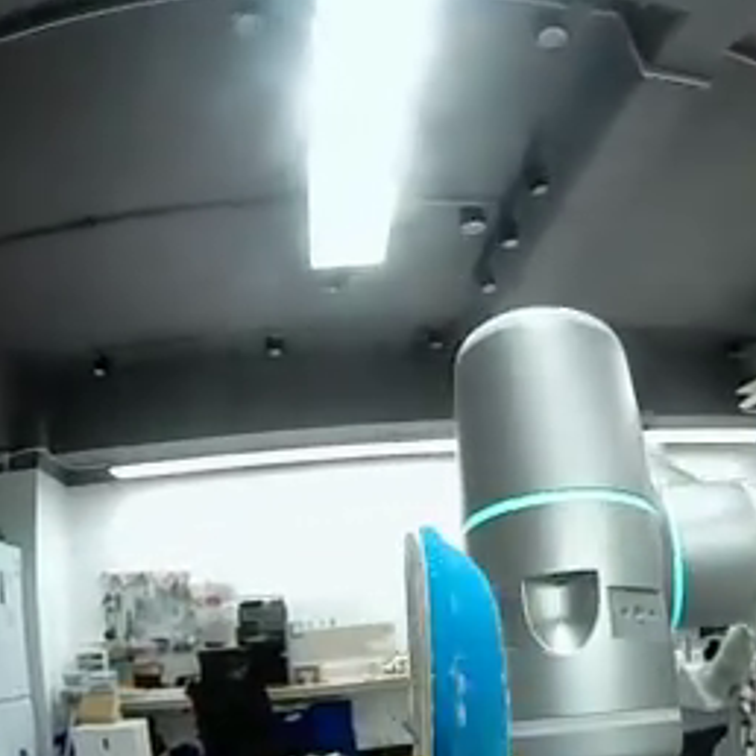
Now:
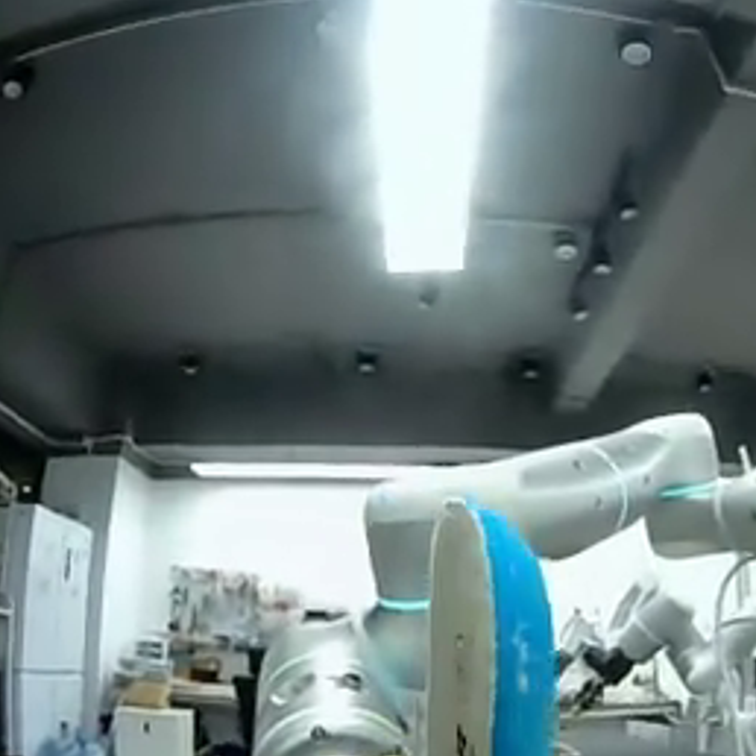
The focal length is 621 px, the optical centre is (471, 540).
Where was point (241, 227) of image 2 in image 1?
[150, 226]
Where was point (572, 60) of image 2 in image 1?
[488, 45]
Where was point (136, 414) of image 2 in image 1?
[49, 423]
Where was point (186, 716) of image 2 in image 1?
[140, 726]
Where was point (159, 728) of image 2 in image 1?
[118, 742]
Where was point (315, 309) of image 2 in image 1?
[224, 300]
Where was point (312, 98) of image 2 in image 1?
[223, 93]
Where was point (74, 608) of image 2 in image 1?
[13, 631]
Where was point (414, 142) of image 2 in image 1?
[345, 145]
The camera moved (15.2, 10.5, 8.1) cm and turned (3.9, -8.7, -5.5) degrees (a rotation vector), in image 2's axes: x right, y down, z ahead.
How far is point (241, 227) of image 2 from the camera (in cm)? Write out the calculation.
Match in image 1: (150, 226)
Lens distortion: too large to triangulate
Depth ≈ 308.2 cm
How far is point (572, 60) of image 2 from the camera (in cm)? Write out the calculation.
Match in image 1: (488, 45)
Lens distortion: too large to triangulate
Depth ≈ 202.9 cm
